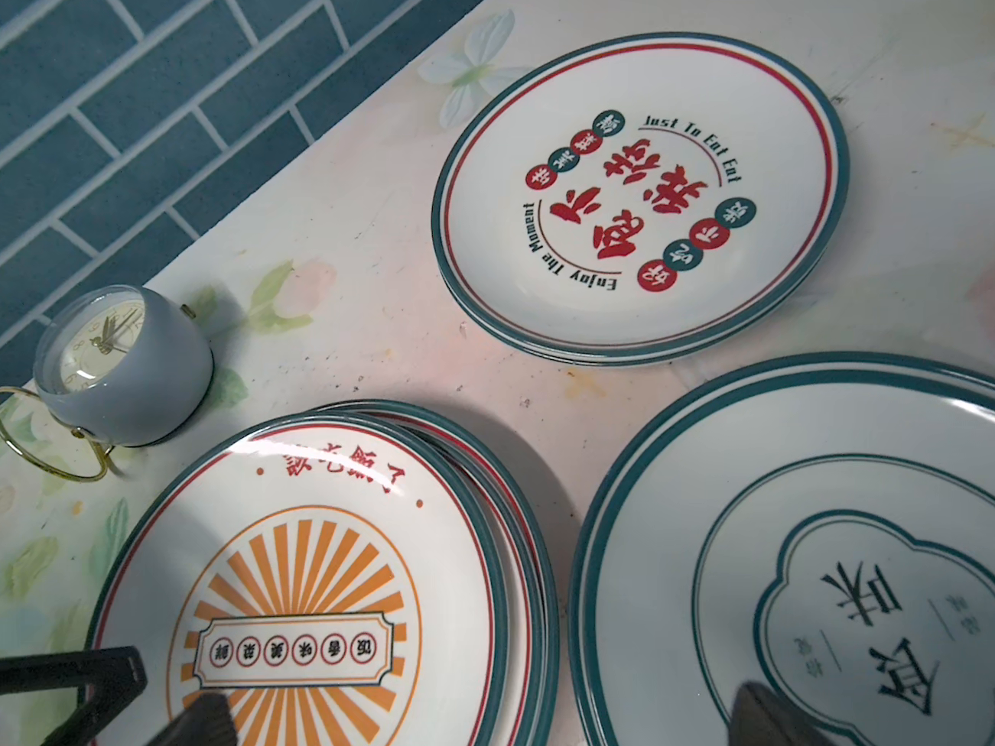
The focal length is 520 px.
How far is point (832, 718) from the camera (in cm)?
16.7
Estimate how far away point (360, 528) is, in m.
0.23
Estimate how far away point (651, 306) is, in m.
0.25
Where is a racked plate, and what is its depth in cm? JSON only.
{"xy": [642, 186], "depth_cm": 28.1}
